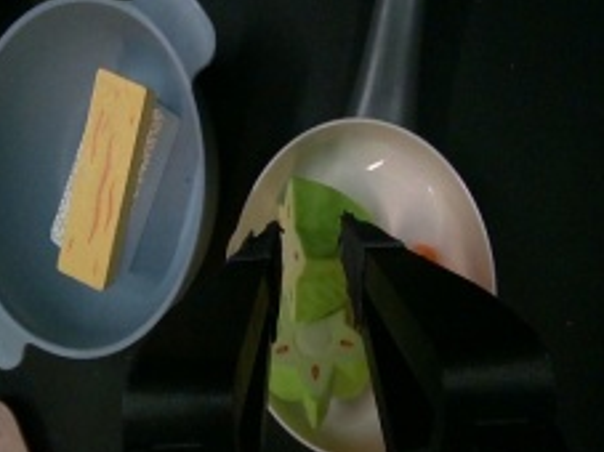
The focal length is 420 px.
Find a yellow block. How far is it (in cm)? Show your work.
Position in the image: (118, 120)
Endpoints: (74, 173), (134, 186)
Size in the image = sqrt((134 - 74)^2 + (186 - 173)^2) = 61 px
True size: about 2.8 cm
Depth = focal length * true size / size in the image = 420 * 2.8 / 61 = 19.3 cm
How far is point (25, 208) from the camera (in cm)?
20.4
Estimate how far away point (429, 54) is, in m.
0.198
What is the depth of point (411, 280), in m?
0.097
